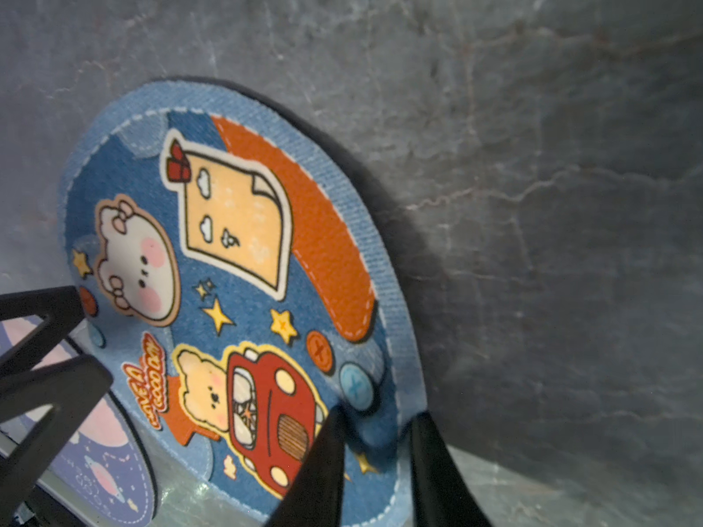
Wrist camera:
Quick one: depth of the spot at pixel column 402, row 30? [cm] 6.3 cm
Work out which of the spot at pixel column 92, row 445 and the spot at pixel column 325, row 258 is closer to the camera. the spot at pixel column 325, row 258
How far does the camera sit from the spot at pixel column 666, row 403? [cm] 6.1 cm
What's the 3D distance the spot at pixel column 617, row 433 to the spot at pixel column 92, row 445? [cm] 29.9 cm
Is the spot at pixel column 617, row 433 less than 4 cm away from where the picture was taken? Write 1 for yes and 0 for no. 0
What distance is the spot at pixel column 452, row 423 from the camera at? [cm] 8.7 cm
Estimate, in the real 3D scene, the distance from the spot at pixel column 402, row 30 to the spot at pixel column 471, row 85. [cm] 1.9 cm
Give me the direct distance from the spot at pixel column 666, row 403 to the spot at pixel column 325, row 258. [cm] 8.5 cm
